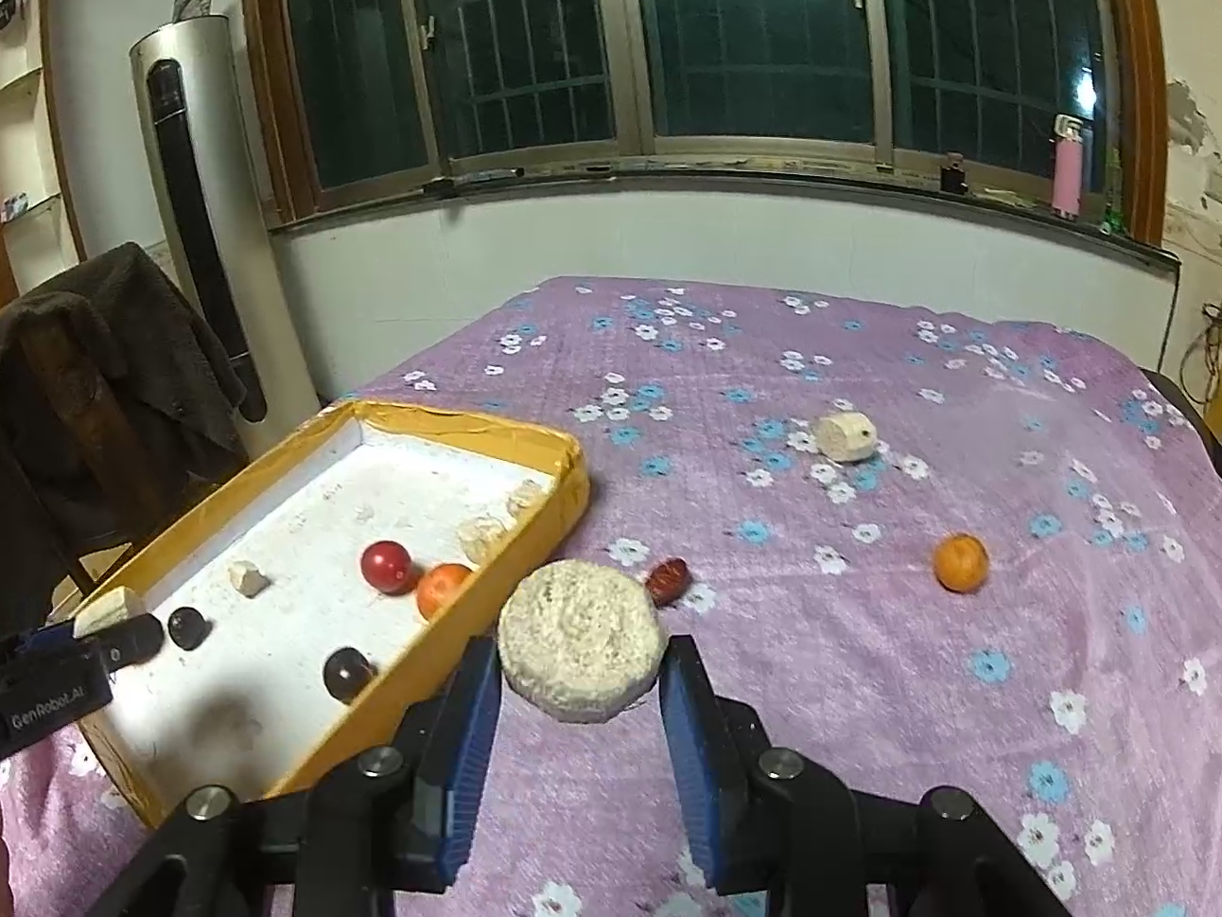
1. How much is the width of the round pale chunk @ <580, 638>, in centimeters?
3.5cm or so.
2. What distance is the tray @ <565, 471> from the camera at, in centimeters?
Close to 32.2cm.
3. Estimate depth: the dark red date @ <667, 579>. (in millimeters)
Approximately 282mm.
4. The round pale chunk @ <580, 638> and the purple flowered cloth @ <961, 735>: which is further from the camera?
The purple flowered cloth is the farther one.
